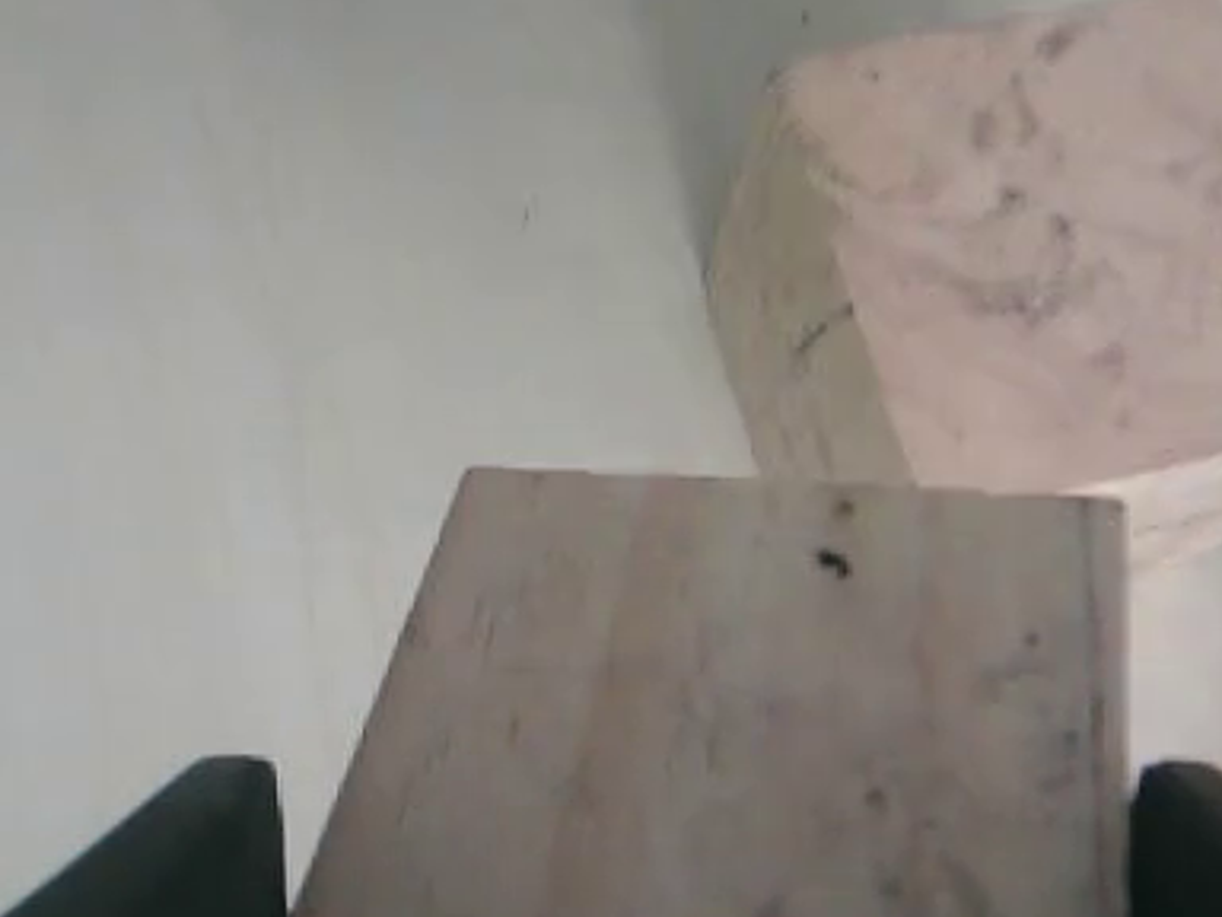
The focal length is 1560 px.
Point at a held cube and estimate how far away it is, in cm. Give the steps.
Location: (733, 851)
Edges: (355, 763), (1126, 881)
Size in pixels = sqrt((1126 - 355)**2 + (881 - 763)**2) = 780 px
Physical size ~ 6.1 cm
Depth = focal length * physical size / size in pixels = 1560 * 6.1 / 780 = 12.2 cm
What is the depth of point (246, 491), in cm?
29.9
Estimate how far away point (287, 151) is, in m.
0.324
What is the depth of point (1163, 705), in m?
0.304
